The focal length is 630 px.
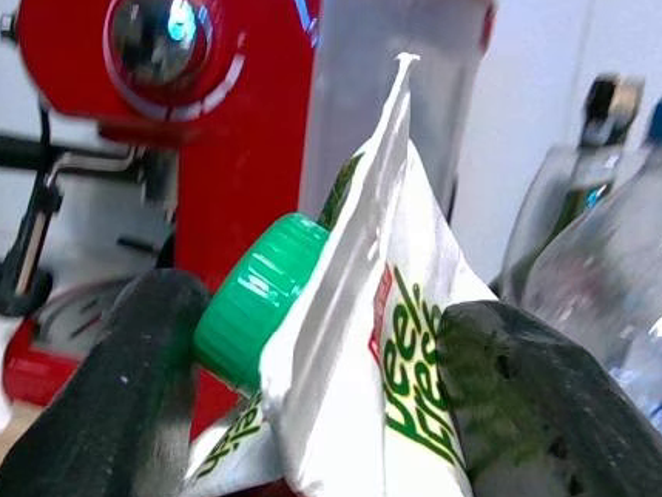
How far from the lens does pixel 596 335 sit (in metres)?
0.122

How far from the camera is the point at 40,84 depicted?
1.038 feet

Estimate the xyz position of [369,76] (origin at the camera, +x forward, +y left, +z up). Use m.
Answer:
(0.292, -0.017, 0.080)

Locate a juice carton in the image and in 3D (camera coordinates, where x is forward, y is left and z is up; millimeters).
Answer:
(351,408), at (74, -2, -19)

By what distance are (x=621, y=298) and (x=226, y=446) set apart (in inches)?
3.27

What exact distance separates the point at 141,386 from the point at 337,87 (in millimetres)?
248

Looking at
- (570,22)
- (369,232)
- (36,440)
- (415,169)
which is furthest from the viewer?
(570,22)

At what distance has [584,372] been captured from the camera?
0.073m

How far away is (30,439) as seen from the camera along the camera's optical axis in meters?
0.059

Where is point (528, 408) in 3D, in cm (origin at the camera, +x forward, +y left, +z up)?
(7.3, -2.2, -1.8)

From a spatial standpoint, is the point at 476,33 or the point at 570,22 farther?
the point at 570,22

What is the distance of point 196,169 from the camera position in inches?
12.45

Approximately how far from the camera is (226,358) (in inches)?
3.23

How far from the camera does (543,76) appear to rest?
1.539 feet

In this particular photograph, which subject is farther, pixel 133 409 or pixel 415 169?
pixel 415 169

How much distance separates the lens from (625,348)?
119 mm

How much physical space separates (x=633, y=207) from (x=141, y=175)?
342mm
